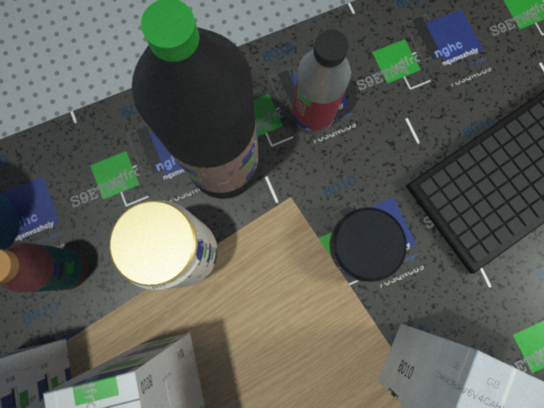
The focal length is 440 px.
The jar seen at 161,246 appears at a camera distance of 38.8 centimetres.
In camera coordinates, the can seen at 368,245 has a depth of 50.1 centimetres.
Of the two, the bottle seen at 42,268 and point 179,81, the farther is the bottle seen at 42,268.
Comparing how far point 145,240 and point 499,242 are from the camera, the farther is point 499,242.
Measured from the camera, point 458,233 sits behind point 431,387 by 15.0 centimetres.
